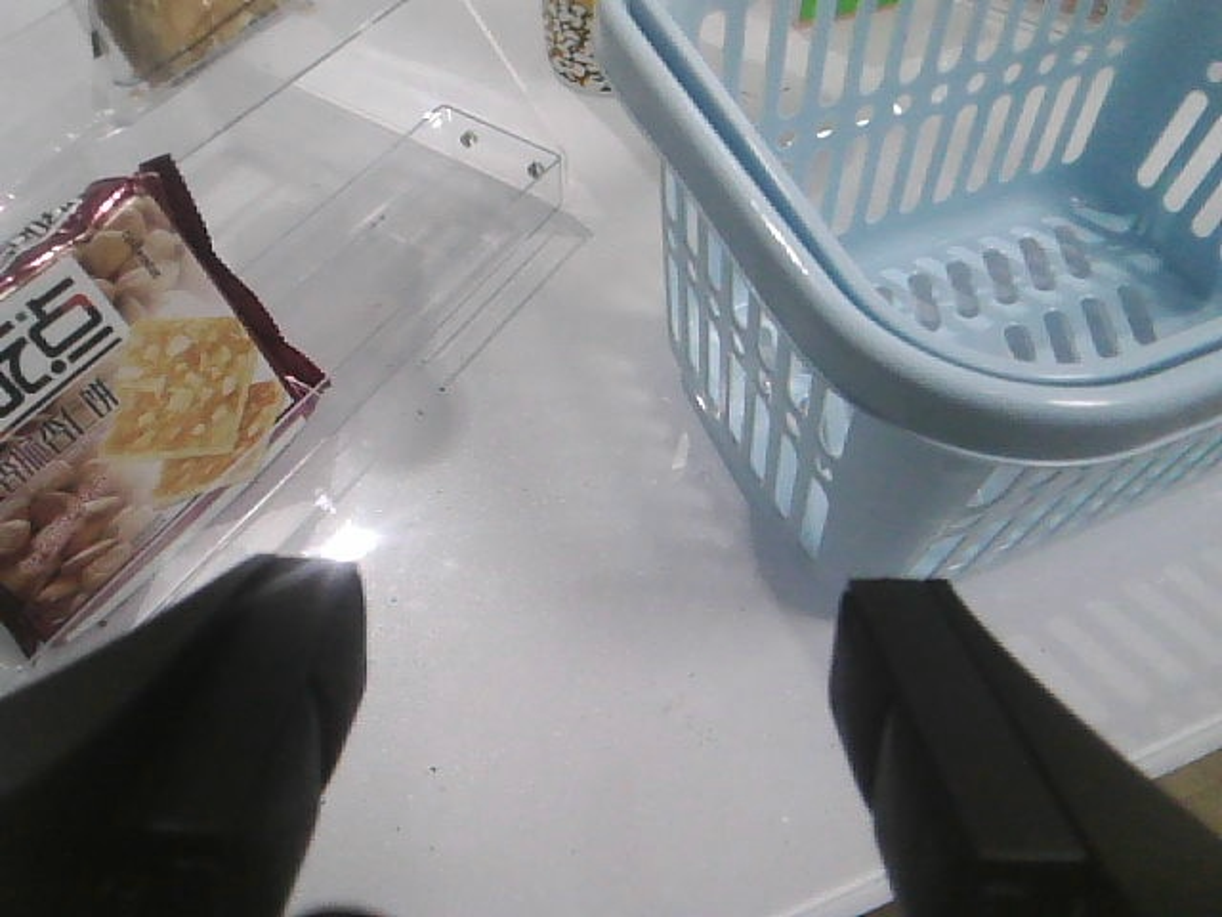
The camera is 0.343 m above the table.
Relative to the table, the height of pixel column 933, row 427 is 0.171 m.
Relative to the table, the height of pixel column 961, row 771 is 0.263 m.
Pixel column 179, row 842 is 0.265 m above the table.
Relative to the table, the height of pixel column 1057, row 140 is 0.038 m.
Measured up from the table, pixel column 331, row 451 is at 0.000 m.
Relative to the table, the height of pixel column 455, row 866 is 0.000 m.
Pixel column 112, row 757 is 0.268 m above the table.
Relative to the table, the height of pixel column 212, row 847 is 0.265 m.
